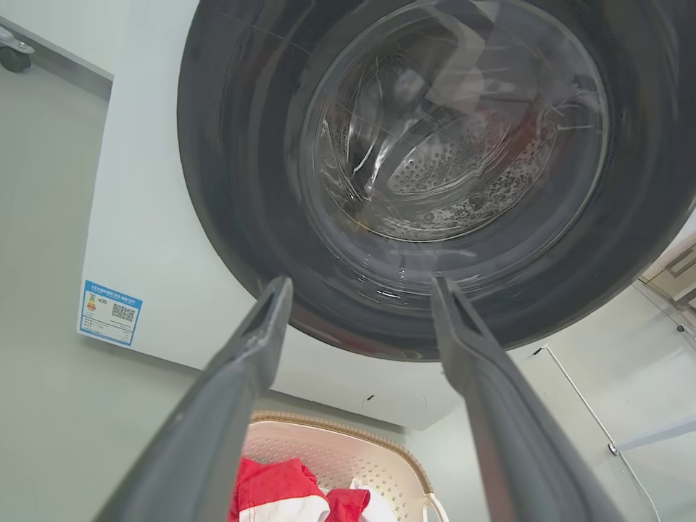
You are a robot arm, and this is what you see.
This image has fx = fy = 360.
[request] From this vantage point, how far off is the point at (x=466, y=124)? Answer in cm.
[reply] It's 35.1cm away.
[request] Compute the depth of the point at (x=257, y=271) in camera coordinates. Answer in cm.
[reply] Its depth is about 39.1cm.
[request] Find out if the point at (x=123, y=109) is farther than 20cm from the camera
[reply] Yes
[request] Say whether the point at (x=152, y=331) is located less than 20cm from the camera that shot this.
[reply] No
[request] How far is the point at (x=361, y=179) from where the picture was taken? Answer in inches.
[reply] Approximately 15.4in.
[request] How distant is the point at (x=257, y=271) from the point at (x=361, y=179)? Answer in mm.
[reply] Around 152mm, point to point.
